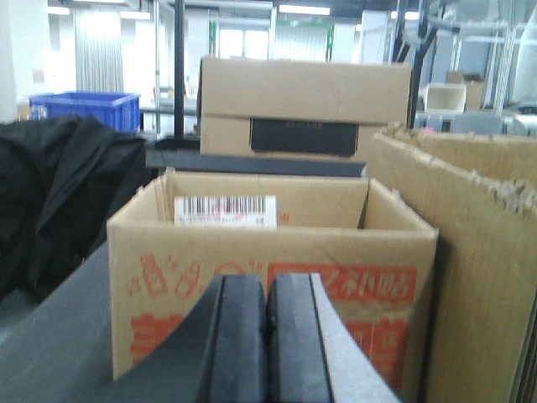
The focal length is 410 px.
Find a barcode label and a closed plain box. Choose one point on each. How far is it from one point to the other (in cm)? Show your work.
Barcode label: at (225, 210), depth: about 39.3 cm
Closed plain box: at (303, 93), depth: about 87.8 cm
Gap in the image plane: about 25.1 cm
Depth gap = 87.8 - 39.3 = 48.5 cm
Distance = sqrt(gap in the image plane^2 + depth gap^2) = sqrt(25.1^2 + 48.5^2) = 54.6 cm
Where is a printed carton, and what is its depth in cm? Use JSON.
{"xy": [168, 243], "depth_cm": 25.3}
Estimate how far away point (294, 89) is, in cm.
87.5
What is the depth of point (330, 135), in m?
0.899
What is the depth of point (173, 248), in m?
0.253
